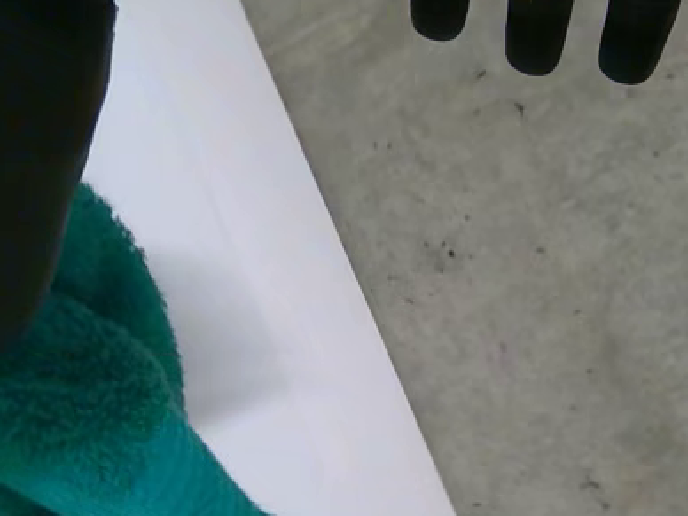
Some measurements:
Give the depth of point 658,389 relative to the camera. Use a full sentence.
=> The z-distance from the camera to point 658,389 is 473mm.
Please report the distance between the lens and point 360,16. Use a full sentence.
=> Relative to the camera, point 360,16 sits at a depth of 561mm.
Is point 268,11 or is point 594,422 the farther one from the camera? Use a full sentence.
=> For point 268,11 versus point 594,422, the deeper object is point 268,11.
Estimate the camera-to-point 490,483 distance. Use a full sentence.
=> The depth of point 490,483 is 519mm.
